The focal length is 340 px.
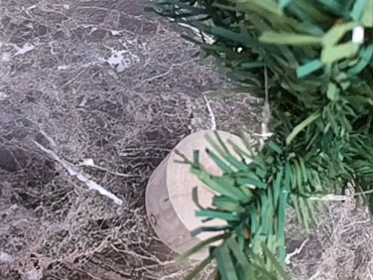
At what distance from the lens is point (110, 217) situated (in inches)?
9.87

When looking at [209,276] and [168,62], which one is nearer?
[209,276]

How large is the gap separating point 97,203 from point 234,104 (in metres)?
0.181

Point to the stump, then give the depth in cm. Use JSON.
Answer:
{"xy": [176, 200], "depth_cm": 22.9}

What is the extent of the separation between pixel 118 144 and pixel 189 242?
100 millimetres

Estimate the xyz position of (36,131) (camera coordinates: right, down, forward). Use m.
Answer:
(-0.121, -0.006, 0.255)

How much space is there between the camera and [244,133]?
0.343 metres

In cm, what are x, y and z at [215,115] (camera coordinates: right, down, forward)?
(2.9, -2.4, 33.9)

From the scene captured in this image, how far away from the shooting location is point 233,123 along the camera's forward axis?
345mm

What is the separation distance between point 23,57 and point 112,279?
0.666ft

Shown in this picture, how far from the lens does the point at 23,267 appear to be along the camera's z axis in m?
0.208

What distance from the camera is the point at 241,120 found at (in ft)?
1.150

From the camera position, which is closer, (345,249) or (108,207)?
(108,207)

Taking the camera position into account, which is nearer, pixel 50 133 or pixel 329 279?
pixel 50 133

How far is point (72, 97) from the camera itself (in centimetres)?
28.2

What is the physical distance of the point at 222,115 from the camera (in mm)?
342

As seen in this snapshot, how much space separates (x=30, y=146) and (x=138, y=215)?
10.0cm

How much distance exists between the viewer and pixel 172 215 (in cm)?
22.9
